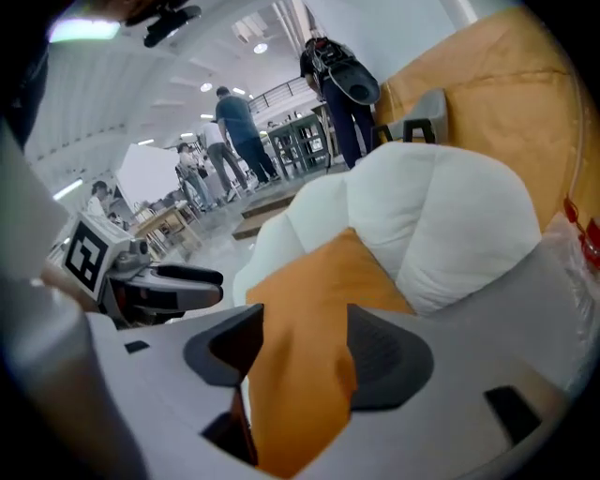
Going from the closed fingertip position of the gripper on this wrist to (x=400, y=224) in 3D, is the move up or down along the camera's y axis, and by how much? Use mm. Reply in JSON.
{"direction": "up", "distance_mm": 75}

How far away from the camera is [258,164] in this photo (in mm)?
1972

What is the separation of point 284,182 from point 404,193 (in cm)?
192.2

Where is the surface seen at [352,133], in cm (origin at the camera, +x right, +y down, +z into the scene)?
(48.1, -93.4, 109.4)

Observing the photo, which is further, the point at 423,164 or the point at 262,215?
the point at 262,215

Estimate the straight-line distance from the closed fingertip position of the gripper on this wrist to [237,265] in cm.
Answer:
132.2

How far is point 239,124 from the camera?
152.8cm

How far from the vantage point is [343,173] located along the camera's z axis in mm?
401

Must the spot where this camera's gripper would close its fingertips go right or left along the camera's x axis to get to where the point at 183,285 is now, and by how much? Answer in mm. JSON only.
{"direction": "left", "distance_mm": 109}

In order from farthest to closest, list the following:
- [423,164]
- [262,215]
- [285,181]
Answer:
[285,181] → [262,215] → [423,164]

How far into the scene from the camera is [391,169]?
26.8cm

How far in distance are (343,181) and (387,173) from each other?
0.138m

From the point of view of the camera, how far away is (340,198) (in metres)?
0.402

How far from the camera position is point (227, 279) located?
1.170 meters

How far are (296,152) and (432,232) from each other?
223.5cm

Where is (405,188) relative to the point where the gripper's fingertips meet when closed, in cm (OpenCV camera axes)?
(22.9, -15.0, 14.5)

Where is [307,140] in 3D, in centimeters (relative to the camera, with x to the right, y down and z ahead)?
(10.9, -145.1, 192.5)

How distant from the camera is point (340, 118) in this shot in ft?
3.356

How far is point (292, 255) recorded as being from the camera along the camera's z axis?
1.578ft

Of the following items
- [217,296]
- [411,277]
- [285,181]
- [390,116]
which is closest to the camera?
[217,296]

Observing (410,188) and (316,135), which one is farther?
(316,135)

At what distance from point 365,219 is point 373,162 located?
0.146 m

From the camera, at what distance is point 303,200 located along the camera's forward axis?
46.7 cm

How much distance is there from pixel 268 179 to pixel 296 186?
2.516 feet

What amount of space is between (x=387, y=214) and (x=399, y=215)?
27 millimetres

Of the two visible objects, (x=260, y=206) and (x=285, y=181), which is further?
(x=285, y=181)

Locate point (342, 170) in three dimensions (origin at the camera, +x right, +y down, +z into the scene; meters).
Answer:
(0.476, -0.736, 1.489)
